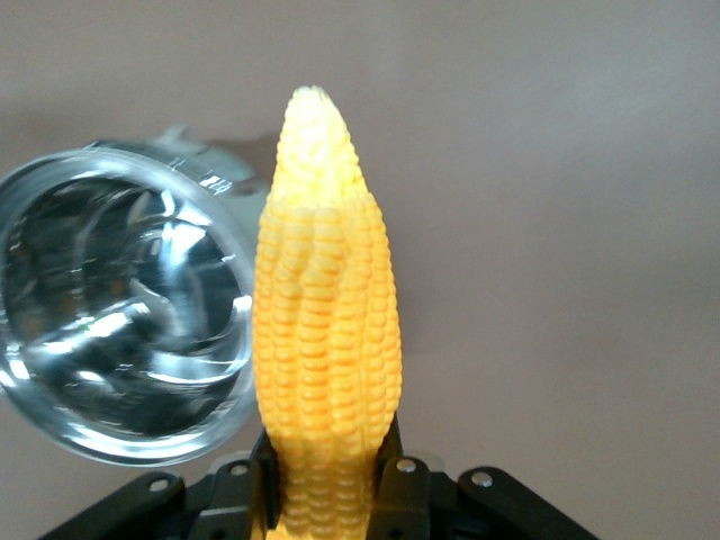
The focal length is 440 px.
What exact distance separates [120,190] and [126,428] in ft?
0.60

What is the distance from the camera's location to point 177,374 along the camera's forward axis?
1.240 feet

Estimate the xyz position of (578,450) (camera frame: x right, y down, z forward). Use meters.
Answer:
(0.210, 0.174, 0.421)

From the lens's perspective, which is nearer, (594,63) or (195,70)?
(594,63)

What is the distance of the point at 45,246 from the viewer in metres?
0.33

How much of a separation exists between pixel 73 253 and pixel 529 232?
0.38 metres

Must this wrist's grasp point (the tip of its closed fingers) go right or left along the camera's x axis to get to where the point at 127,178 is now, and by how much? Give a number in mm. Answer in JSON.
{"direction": "left", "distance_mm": 146}

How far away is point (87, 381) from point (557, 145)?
16.96 inches

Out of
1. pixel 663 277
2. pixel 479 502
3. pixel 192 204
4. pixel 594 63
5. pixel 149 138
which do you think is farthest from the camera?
pixel 149 138

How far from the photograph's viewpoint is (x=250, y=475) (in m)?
0.11

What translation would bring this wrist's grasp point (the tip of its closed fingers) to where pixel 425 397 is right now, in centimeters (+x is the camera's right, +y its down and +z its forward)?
(7.3, 6.4, 26.4)

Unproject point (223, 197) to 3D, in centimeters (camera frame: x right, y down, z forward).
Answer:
(-9.4, -5.0, 29.3)

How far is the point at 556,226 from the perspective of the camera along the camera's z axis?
1.238 ft

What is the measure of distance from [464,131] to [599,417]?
0.973 ft

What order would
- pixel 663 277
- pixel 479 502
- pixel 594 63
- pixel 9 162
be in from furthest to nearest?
pixel 9 162 → pixel 663 277 → pixel 594 63 → pixel 479 502

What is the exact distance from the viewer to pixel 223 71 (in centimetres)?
38.4

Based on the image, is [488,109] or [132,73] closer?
[488,109]

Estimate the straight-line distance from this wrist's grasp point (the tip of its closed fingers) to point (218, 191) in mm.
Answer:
192

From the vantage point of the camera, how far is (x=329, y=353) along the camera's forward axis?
0.11 m

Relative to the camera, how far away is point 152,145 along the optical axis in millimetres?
305

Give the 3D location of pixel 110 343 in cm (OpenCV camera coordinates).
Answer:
(-21.5, 6.1, 36.9)

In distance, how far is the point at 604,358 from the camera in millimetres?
398

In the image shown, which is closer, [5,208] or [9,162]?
[5,208]

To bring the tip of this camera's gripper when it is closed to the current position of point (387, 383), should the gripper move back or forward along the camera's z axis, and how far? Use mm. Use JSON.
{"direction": "back", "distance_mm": 40}

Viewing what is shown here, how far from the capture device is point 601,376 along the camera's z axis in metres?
0.40

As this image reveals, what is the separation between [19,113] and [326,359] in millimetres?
479

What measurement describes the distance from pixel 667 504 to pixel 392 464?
453 mm
